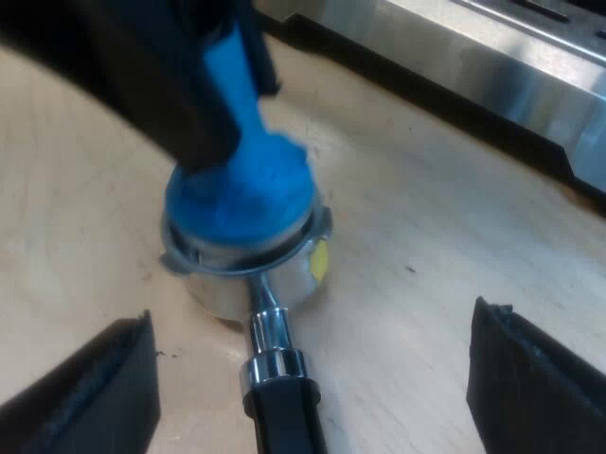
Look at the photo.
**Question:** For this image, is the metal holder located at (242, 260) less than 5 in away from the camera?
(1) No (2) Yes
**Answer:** (1) No

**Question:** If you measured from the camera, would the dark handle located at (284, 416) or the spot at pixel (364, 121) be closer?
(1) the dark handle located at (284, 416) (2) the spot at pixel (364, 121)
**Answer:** (1) the dark handle located at (284, 416)

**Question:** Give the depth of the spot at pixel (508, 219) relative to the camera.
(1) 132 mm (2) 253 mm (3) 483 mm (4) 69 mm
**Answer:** (2) 253 mm

